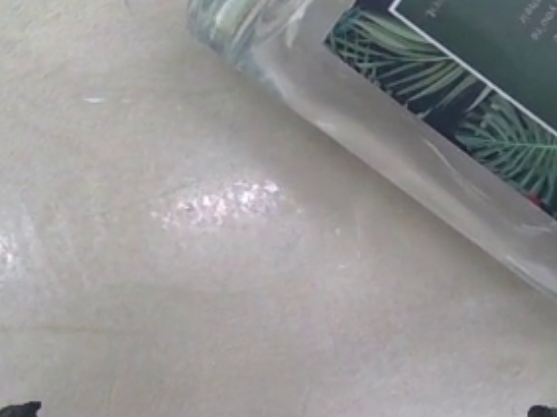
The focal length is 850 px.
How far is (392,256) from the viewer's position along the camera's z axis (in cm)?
26.8

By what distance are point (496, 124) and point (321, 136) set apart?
8.4cm

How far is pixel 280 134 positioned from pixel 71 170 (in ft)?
0.210

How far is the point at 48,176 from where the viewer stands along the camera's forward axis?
0.840ft

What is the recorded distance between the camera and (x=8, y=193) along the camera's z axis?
25.4 centimetres

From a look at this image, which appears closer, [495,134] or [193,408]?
[495,134]

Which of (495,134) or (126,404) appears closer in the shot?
(495,134)

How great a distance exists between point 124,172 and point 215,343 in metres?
0.058

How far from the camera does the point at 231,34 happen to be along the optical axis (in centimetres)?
20.7

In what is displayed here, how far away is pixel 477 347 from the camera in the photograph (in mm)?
268

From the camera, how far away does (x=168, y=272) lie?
25.7 cm

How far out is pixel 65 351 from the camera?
250 millimetres

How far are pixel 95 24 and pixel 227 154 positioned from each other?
0.181 ft

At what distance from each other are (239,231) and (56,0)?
0.088 metres

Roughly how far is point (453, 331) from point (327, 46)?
0.375 feet

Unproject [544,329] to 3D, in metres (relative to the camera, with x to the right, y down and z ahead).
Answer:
(0.088, 0.040, 0.272)

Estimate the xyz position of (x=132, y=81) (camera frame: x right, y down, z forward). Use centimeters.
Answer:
(-4.3, -3.8, 26.3)

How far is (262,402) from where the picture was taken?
0.256 metres

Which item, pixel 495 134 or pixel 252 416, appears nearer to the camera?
pixel 495 134

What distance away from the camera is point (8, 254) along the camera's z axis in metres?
0.252

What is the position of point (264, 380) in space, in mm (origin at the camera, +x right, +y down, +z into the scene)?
(-4, 53, 257)
